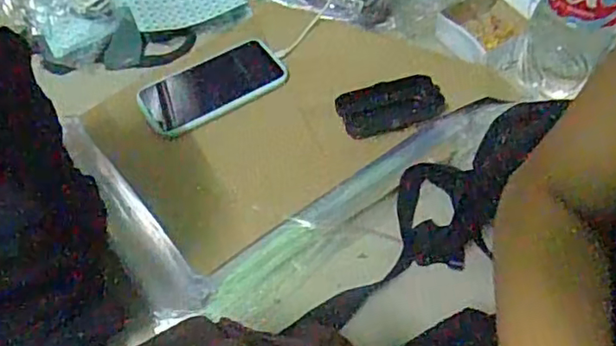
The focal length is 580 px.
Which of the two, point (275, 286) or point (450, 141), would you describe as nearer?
point (275, 286)

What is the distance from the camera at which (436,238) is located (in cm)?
55.7

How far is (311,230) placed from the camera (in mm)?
576

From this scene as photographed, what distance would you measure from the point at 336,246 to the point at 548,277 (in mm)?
284

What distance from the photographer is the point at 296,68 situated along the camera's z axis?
0.688 m

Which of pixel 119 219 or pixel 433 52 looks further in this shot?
pixel 433 52

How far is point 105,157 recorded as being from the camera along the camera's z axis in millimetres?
635

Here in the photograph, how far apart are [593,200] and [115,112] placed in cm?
51.5

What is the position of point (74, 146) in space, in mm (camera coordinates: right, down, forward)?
(-255, -29, 638)

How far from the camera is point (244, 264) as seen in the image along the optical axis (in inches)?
22.09

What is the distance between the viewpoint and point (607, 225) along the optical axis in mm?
296

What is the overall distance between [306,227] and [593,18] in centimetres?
33.3

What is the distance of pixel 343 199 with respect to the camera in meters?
0.592

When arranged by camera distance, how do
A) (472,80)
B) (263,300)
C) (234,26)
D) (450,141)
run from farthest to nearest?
(234,26) > (472,80) > (450,141) > (263,300)

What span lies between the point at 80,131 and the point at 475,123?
434 mm

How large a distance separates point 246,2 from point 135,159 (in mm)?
266

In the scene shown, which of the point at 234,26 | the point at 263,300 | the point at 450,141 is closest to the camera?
the point at 263,300

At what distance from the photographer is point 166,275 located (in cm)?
55.1

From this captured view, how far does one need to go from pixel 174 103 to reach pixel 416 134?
10.62 inches

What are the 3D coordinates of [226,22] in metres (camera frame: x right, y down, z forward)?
(-0.107, -0.197, 0.768)

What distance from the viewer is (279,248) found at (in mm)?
566

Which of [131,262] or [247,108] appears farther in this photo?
[247,108]

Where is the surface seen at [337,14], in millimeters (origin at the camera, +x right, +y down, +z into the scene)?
(38, -200, 735)
